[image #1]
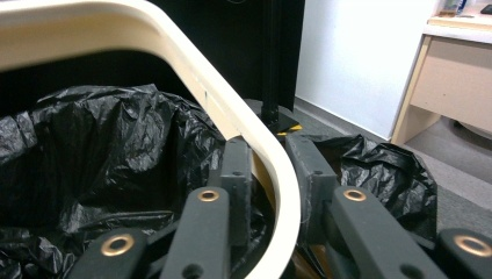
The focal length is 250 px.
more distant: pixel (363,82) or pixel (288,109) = pixel (288,109)
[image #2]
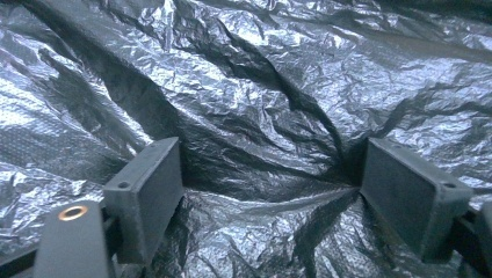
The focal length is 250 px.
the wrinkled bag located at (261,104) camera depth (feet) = 0.4
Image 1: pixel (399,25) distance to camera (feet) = 4.0
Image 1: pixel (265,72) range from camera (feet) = 5.4
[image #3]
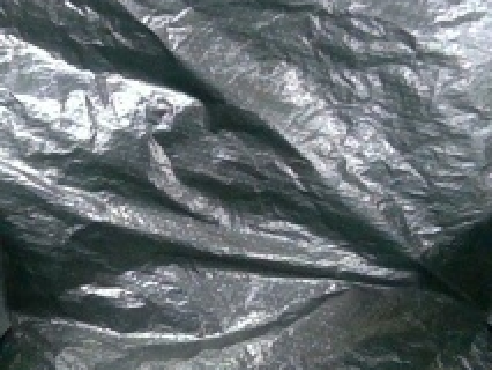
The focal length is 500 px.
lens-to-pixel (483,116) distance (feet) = 0.4
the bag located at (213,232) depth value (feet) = 0.3
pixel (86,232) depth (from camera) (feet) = 0.3
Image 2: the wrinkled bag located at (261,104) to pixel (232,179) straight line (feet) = 0.1
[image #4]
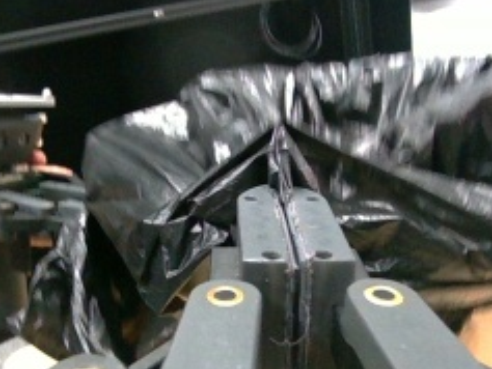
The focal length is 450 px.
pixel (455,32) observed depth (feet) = 5.5
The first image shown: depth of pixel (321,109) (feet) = 6.1
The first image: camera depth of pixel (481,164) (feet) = 4.6
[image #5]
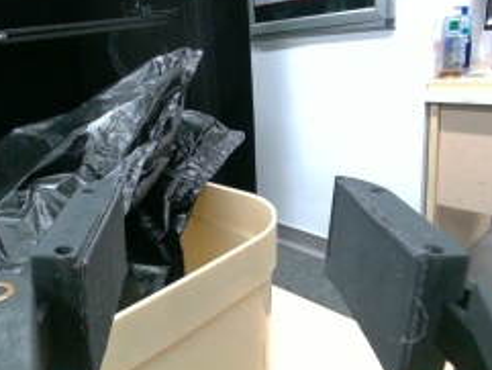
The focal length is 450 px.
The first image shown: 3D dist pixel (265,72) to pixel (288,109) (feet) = 1.0
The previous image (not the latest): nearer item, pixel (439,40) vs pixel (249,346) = pixel (249,346)
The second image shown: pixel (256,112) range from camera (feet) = 0.4
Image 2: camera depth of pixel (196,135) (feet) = 0.3
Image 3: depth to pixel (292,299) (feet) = 0.3
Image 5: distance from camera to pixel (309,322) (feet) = 2.0
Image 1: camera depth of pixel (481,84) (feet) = 3.5
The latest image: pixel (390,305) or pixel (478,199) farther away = pixel (478,199)
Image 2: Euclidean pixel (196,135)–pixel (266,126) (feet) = 0.1
